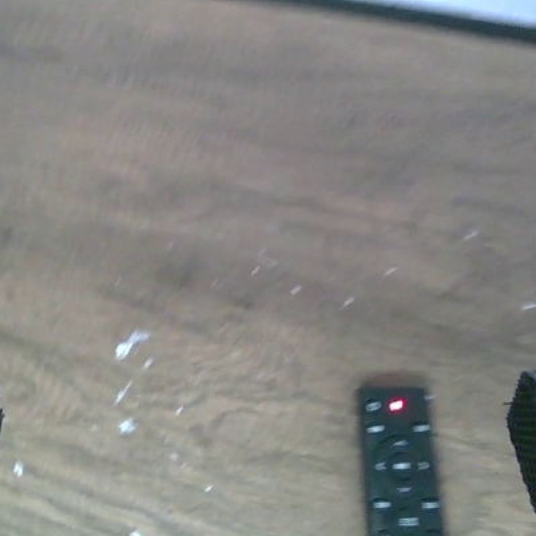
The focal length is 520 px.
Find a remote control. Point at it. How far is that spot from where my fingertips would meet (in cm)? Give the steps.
Where the fingertips would meet: at (263, 403), depth ≈ 9.5 cm
Remote control: at (398, 459), depth ≈ 27.1 cm
Forward = object depth - fingertip depth = 27.1 - 9.5 = 17.6 cm
Right of the fingertips ≈ 7.4 cm
Down from the fingertips ≈ 9.3 cm
Total distance = √(forward² + right² + down²) = √(17.6² + 7.4² + 9.3²) = 21.2 cm
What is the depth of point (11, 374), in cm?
31.1
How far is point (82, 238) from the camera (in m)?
0.345
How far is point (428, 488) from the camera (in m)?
0.265
